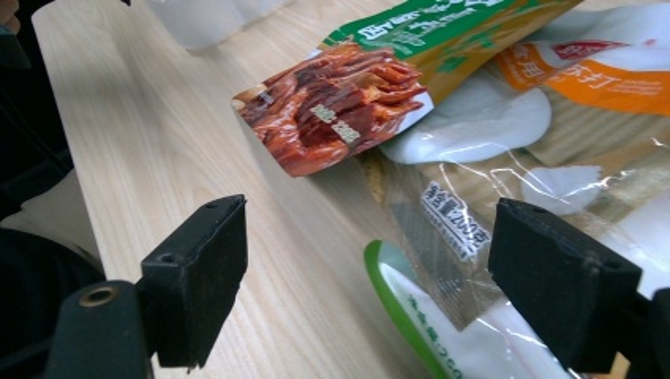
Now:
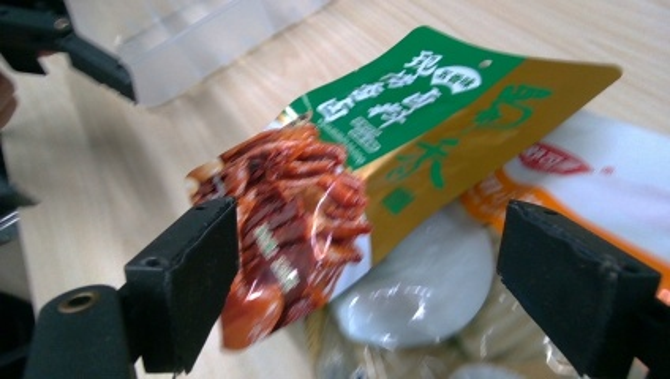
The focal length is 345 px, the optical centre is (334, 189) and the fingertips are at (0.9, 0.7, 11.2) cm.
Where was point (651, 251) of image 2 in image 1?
out of view
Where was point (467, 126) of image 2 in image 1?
[508, 16]
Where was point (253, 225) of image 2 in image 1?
[308, 107]
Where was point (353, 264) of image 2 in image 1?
[414, 111]
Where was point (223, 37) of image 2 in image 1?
out of view
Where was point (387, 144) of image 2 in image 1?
[432, 41]
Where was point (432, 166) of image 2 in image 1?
[480, 43]
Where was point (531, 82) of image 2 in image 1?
out of view
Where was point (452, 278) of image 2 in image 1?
[513, 113]
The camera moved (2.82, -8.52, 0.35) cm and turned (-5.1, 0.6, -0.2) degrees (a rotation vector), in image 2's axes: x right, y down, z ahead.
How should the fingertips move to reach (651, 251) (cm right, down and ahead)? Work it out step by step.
Same point in image 1: out of view, so can't triangulate
Depth: about 13.6 cm
Right of the camera = (x - centre x) * depth / focal length = (651 - 334) * 13.6 / 345 = 12.5 cm
Down from the camera = (y - centre y) * depth / focal length = (251 - 189) * 13.6 / 345 = 2.4 cm
Offset = (right, down, depth) - fingertips = (12.5, 2.4, 13.6) - (0.9, 0.7, 11.2) = (11.6, 1.7, 2.4) cm
Would the fingertips close on that exact spot? no
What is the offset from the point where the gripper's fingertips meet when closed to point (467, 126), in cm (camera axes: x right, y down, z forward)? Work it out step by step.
Same point in image 1: (508, 16)
Lens distortion: small
Without the rotation = (508, 16) rotated by (5.1, -0.6, 0.2) degrees = (513, -23)
Disparity in y = -23 - 126 = -149 px
Pixels from centre = -23 - 189 = -212 px
Depth = (focal length * move down - pixels from centre * move ahead) / disparity = (345 * (-8.52) - (-212) * 0.35) / (-149) = (-2939.4 - (-74.2)) / (-149) = -2865.2 / (-149) = 19.2 cm
Right of the camera = (x - centre x) * depth / focal length = (467 - 334) * 19.2 / 345 = 7.4 cm
Down from the camera = (y - centre y) * depth / focal length = (126 - 189) * 19.2 / 345 = -3.5 cm
Offset = (right, down, depth) - fingertips = (7.4, -3.5, 19.2) - (0.9, 0.7, 11.2) = (6.5, -4.2, 8.0) cm
Would the fingertips close on that exact spot? no
